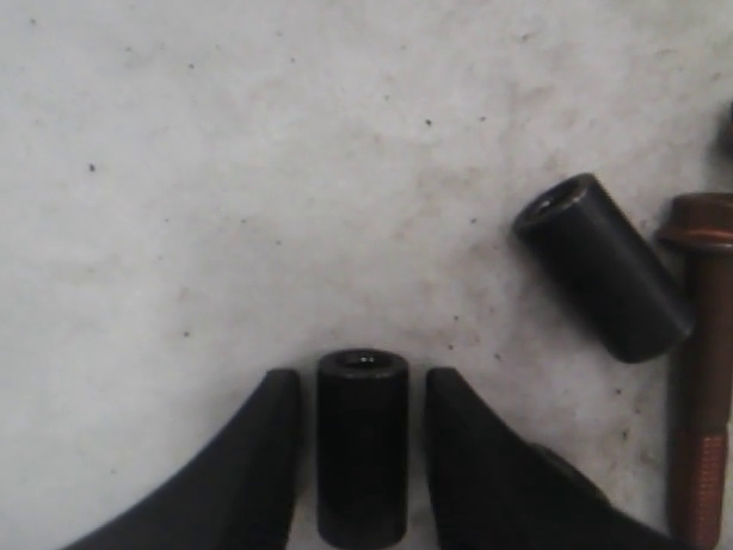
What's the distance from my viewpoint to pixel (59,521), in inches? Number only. 5.0
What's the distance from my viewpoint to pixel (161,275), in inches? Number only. 4.7
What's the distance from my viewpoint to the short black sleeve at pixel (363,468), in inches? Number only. 4.1
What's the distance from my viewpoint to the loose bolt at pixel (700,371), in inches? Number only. 4.5
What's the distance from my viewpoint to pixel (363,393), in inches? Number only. 4.0
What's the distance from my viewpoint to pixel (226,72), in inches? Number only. 4.4
